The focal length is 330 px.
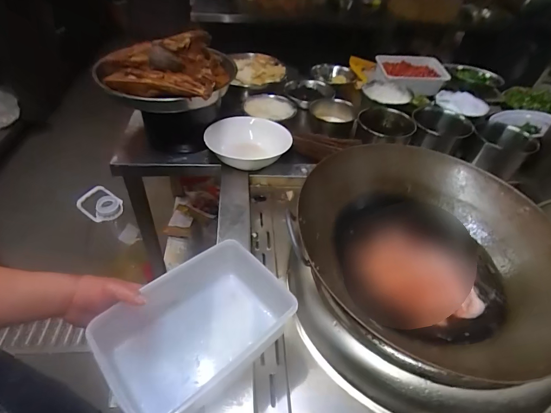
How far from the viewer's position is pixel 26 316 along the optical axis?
0.407 m

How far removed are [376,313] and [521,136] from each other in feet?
1.847

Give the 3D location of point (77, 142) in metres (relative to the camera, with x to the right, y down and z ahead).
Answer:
(-1.210, -0.391, 1.995)

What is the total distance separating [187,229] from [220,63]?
2.569 ft

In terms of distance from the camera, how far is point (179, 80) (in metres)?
0.734

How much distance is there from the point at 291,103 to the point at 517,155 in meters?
0.630

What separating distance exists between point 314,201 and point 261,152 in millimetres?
348

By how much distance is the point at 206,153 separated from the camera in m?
0.935

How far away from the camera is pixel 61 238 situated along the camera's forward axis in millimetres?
2017

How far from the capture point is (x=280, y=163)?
0.894 m

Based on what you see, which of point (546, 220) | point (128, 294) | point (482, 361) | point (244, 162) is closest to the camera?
point (128, 294)

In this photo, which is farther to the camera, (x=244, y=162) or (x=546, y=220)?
(x=244, y=162)

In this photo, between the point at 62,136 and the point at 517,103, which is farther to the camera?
the point at 62,136

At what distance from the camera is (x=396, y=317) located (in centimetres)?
63.0

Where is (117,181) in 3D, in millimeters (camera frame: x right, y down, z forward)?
(-999, -161, 2074)

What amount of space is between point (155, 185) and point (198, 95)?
119.5 centimetres

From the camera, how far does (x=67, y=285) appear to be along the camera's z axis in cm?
42.5

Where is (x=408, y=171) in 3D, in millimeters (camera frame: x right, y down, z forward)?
(295, -78, 745)

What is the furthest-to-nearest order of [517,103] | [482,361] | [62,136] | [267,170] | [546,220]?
[62,136], [517,103], [267,170], [546,220], [482,361]

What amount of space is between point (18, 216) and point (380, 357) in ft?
7.246

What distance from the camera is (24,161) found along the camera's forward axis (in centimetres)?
190.0

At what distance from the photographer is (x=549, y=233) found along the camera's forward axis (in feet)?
2.004

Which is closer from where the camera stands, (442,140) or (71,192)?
(442,140)
